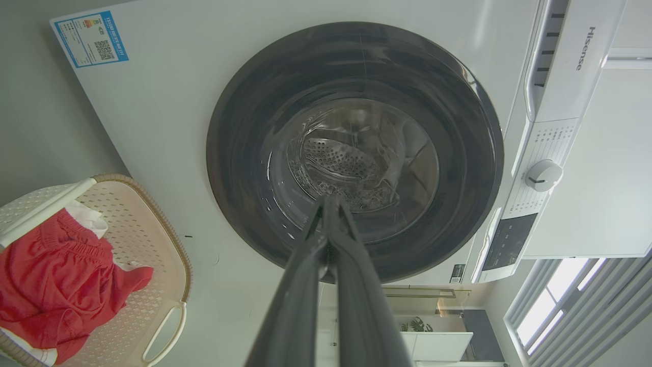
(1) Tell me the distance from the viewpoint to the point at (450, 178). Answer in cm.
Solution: 40.5
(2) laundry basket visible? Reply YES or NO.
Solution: YES
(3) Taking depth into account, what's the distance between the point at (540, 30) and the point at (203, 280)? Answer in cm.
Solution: 82.7
